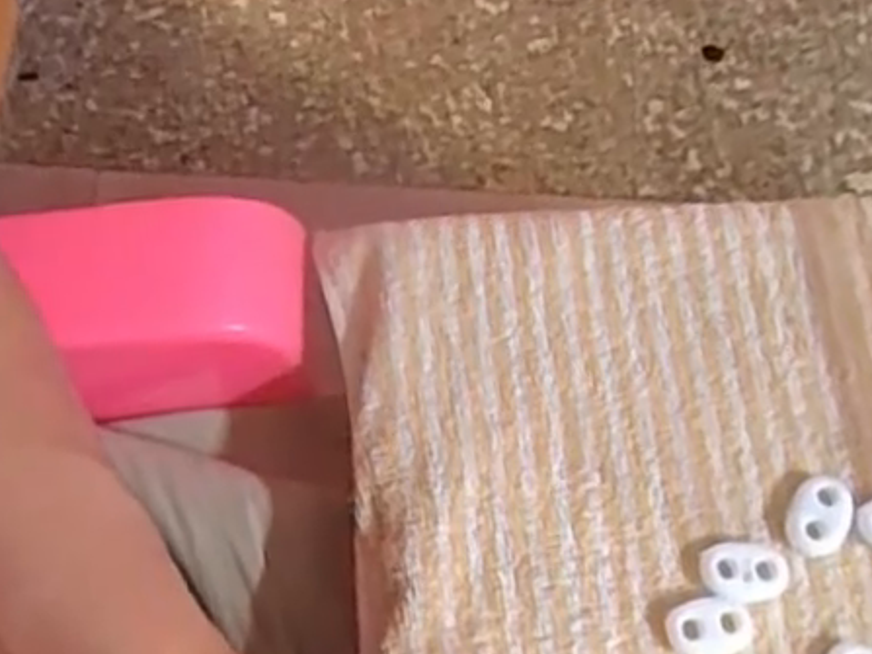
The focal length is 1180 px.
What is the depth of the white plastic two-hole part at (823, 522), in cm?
32.1
